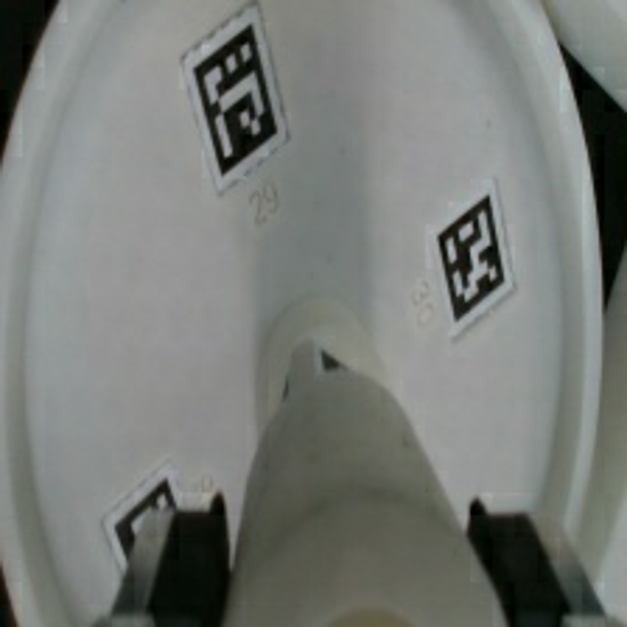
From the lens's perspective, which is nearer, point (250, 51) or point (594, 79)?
point (250, 51)

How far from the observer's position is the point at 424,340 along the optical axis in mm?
159

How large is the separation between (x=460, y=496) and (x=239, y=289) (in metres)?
0.095

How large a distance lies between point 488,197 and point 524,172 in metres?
0.013

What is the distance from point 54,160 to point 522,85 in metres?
0.148

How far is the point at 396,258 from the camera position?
0.505ft

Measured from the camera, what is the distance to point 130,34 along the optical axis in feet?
0.426

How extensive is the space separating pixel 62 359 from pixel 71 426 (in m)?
0.013

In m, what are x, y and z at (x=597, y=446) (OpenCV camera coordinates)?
(0.102, 0.028, 0.162)

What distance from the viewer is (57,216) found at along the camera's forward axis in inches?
5.26

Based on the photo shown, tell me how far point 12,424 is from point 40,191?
1.66 inches

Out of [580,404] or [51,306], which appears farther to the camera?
[580,404]

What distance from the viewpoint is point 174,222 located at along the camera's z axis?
141 millimetres

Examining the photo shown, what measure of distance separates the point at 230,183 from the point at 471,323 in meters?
0.090

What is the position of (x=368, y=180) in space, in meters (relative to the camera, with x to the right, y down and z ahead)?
(0.017, -0.024, 0.149)

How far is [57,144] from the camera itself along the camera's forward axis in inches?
5.07

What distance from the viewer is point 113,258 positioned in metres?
0.140

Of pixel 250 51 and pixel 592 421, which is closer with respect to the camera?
pixel 250 51

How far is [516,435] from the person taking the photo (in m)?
0.169

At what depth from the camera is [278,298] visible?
0.490 feet

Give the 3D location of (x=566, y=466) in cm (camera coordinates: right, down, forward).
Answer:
(9.1, 3.3, 16.3)
